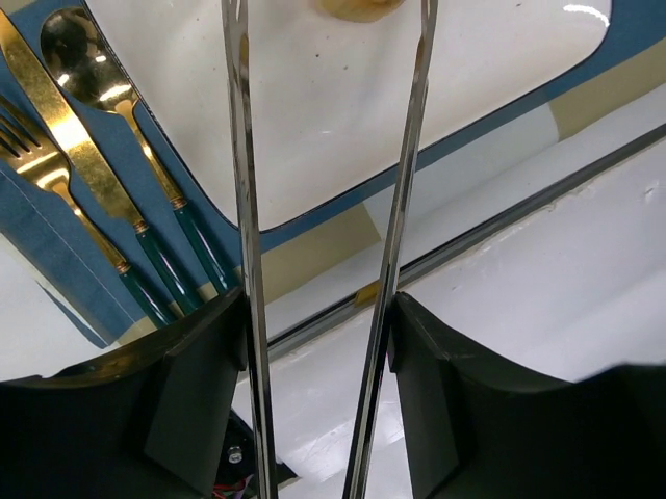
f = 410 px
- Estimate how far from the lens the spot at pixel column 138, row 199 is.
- The range from the camera to the spot at pixel column 138, row 199 is 0.226 m.
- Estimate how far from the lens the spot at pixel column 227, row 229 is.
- The range from the camera to the spot at pixel column 227, row 229 is 0.246 m.
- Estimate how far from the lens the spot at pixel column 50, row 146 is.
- The range from the camera to the spot at pixel column 50, row 146 is 0.204 m.
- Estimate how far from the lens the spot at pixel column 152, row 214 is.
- The range from the camera to the spot at pixel column 152, row 214 is 0.231 m.
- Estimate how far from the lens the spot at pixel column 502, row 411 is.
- The range from the camera to the spot at pixel column 502, row 411 is 0.050 m.
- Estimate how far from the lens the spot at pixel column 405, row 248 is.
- The range from the camera to the spot at pixel column 405, row 248 is 0.289 m.
